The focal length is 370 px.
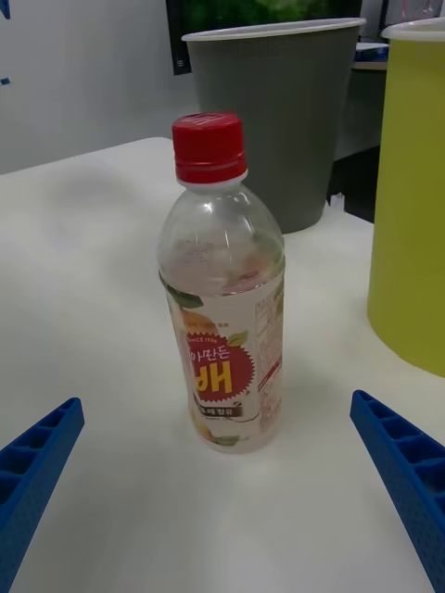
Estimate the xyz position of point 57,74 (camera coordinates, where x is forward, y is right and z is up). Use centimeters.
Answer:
(146.5, -65.4, 91.5)

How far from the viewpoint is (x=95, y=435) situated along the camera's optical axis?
0.907 feet

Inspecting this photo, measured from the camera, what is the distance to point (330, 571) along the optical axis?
0.198 meters

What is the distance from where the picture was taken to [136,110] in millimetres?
1724

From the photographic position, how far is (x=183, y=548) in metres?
0.212

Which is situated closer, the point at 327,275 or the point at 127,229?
the point at 327,275

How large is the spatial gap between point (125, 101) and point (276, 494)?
1.838 m

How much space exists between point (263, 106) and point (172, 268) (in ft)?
0.986

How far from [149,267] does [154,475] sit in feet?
0.894

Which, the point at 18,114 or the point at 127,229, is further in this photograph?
the point at 18,114

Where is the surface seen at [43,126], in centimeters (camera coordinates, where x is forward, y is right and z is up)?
(152.6, -74.3, 73.2)

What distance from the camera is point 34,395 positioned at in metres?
0.310

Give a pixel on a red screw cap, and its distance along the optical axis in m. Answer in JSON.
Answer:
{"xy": [209, 146], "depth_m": 0.146}

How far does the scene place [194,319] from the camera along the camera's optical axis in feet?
0.605

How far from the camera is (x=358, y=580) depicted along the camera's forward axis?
194mm

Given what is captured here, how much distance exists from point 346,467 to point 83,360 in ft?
0.785

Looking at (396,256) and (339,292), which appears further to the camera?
(339,292)

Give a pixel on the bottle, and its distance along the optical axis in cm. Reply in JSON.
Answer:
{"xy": [223, 287], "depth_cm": 17.0}

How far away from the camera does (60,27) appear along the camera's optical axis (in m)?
1.398
